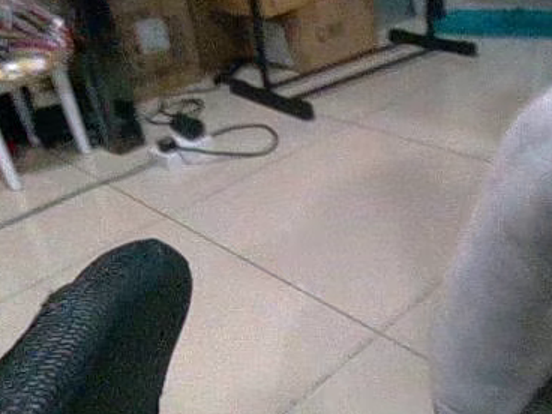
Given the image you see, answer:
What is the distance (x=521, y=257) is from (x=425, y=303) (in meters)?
0.362

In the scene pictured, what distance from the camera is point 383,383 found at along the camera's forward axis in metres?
0.793

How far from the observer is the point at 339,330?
888 mm

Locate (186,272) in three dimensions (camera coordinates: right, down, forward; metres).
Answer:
(-0.014, 0.011, 0.101)

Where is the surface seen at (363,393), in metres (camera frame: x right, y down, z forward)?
(0.116, 0.245, 0.783)

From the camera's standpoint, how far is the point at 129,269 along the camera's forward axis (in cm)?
8.5

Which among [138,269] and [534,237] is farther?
[534,237]

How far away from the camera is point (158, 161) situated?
1.460 metres

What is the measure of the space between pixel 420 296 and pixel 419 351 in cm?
11.7

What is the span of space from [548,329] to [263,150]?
0.952 m

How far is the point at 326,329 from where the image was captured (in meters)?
0.895

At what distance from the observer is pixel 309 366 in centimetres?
83.7

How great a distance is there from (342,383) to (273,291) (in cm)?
22.4

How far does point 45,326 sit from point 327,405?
2.466 ft

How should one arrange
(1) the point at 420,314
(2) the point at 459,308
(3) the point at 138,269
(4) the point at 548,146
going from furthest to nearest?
1. (1) the point at 420,314
2. (2) the point at 459,308
3. (4) the point at 548,146
4. (3) the point at 138,269

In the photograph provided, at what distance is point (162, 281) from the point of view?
0.086m

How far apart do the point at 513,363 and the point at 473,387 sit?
0.066 metres

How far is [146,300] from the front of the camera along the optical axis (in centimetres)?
7.9

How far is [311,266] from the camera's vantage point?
1027mm

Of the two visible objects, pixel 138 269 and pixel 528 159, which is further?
pixel 528 159

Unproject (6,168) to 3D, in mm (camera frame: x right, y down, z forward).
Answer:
(-595, -84, 1421)

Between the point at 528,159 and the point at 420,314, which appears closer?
the point at 528,159

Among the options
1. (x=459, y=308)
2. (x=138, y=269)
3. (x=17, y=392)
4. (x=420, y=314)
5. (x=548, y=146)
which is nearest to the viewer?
(x=17, y=392)
